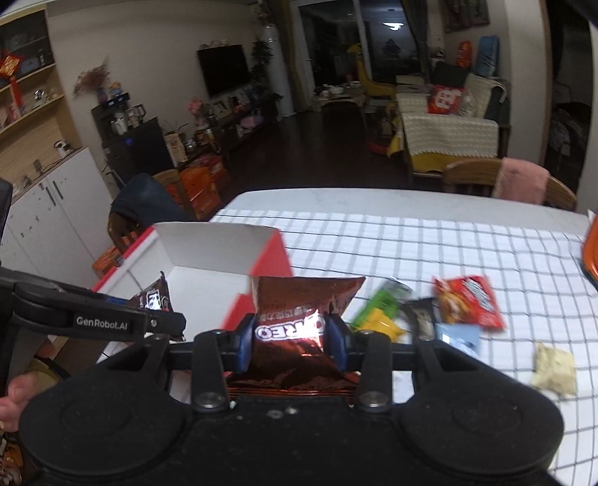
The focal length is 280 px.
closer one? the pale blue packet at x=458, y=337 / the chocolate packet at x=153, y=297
the chocolate packet

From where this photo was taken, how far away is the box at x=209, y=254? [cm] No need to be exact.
about 49 cm

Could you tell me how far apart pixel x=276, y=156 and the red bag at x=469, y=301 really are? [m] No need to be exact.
about 2.95 m

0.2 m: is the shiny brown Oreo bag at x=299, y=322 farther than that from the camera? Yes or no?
no

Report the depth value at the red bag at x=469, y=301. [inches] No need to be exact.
about 13 in

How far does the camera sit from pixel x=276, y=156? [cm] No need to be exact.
about 299 cm

